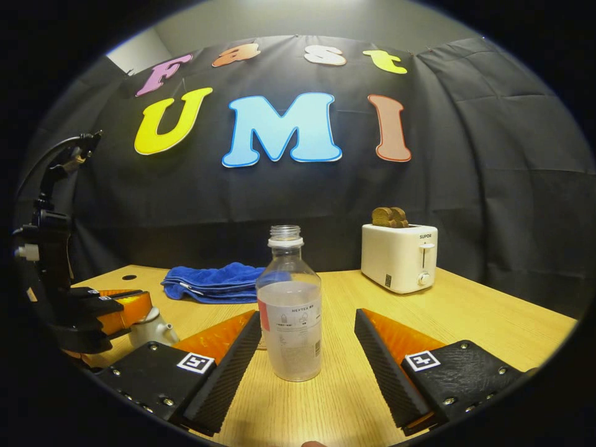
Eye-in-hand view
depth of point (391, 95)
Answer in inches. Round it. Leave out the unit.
21
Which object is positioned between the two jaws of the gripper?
A clear plastic bottle with no cap is between the jaws.
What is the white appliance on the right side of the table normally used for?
It is normally used for toasting slices of bread.
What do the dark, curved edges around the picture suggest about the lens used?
They suggest that a very wide-angle or fisheye lens was used.
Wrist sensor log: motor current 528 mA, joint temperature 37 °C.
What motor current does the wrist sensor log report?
The log reports a motor current of 528 mA.
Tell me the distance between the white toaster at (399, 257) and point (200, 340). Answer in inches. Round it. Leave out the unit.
15
